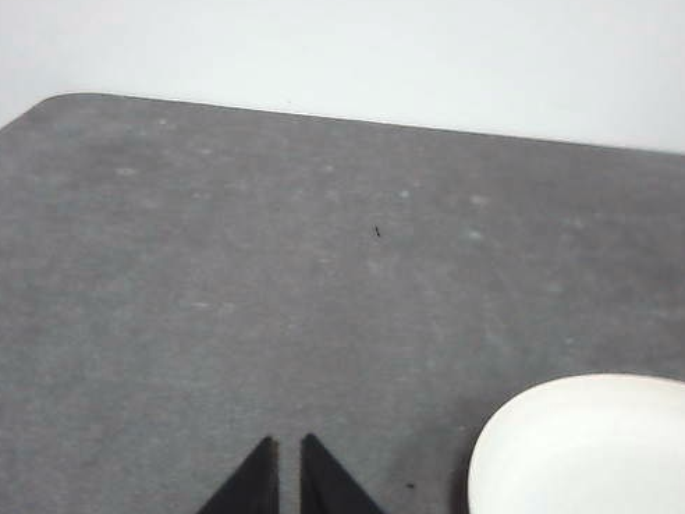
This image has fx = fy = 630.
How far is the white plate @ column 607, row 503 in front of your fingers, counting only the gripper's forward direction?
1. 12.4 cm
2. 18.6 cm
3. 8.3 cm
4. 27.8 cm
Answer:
1
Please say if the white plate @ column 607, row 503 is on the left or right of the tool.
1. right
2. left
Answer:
1
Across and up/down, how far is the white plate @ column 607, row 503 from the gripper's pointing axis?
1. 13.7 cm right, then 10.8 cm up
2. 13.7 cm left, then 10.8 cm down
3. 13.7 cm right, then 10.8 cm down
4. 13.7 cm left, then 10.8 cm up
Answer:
3
